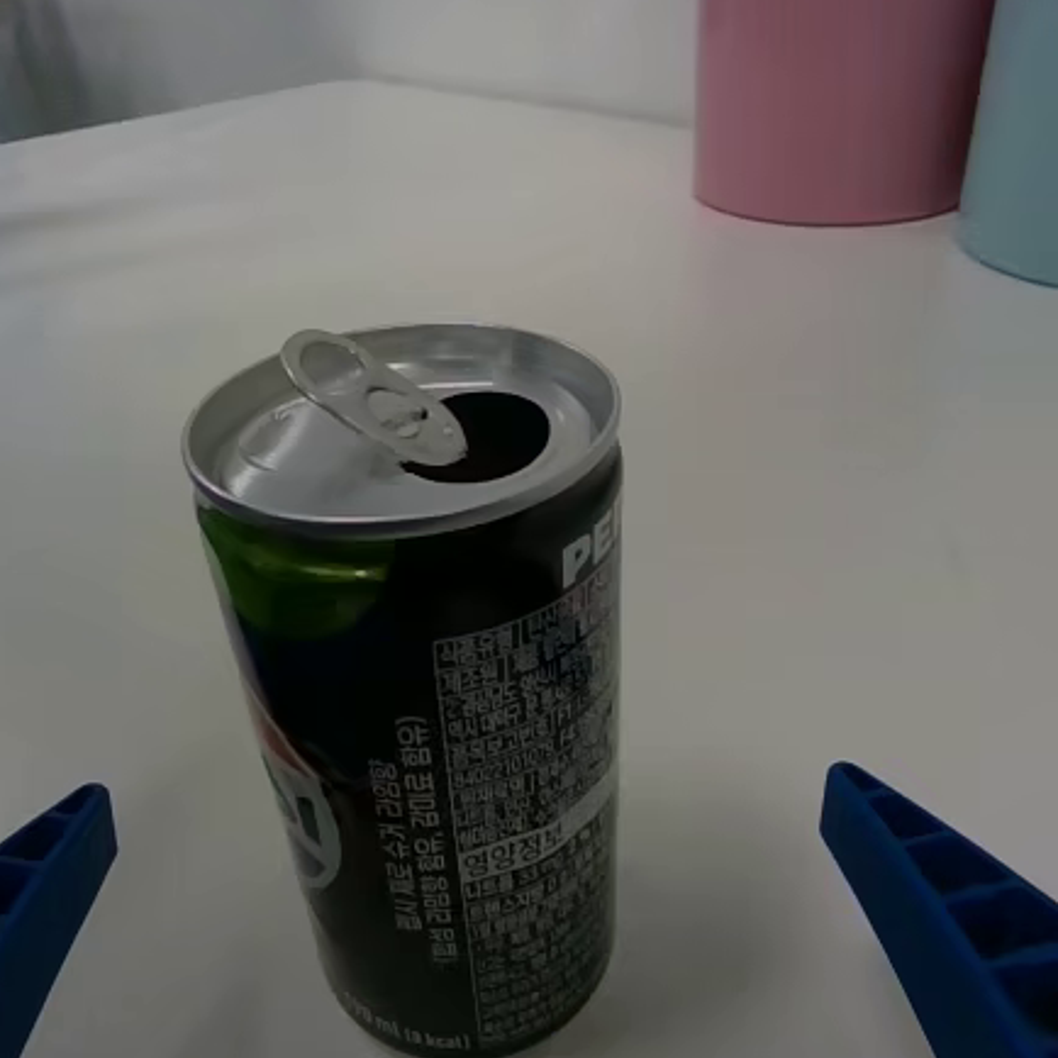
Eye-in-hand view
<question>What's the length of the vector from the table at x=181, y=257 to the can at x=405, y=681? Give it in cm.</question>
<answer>Approx. 48.7cm.</answer>
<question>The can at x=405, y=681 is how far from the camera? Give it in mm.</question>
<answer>Approx. 104mm.</answer>
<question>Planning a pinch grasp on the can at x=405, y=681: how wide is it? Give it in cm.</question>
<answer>Approx. 4.8cm.</answer>
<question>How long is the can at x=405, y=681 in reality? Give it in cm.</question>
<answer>Approx. 11.0cm.</answer>
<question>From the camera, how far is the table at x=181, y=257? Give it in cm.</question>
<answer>Approx. 53.5cm.</answer>
